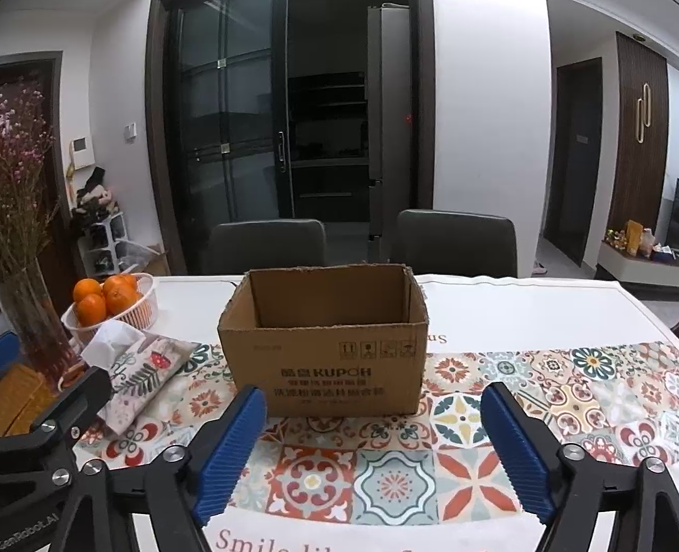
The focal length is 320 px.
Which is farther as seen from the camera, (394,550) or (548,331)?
(548,331)

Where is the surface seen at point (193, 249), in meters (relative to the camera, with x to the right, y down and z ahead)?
(-0.940, -0.182, 1.894)

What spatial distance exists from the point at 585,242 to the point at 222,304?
3122 millimetres

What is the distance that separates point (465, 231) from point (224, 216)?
139.6 centimetres

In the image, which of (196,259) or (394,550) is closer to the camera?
(394,550)

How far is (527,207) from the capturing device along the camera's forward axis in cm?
139.6

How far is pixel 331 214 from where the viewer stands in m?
3.517

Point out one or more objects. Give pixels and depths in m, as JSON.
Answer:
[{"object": "tissue pouch", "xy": [144, 375], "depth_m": 0.408}, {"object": "patterned runner", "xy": [393, 484], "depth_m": 0.289}, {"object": "table", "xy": [549, 307], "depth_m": 0.581}, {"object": "cardboard box", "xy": [326, 359], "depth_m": 0.335}]

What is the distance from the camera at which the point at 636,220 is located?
73.43 inches

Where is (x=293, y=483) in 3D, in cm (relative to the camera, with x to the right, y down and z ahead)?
(-5.7, 22.8, 30.0)

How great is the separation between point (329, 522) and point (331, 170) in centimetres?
339.2

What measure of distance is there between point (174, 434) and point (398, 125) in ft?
5.364

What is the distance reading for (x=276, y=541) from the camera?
23.3 cm

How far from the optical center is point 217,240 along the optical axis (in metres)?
0.890

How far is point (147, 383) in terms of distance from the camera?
0.406 metres

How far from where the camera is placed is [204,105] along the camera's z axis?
4.907 feet

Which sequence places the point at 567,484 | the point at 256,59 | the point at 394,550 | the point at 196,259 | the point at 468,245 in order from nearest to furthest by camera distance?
the point at 567,484
the point at 394,550
the point at 468,245
the point at 256,59
the point at 196,259

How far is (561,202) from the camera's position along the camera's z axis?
9.398ft
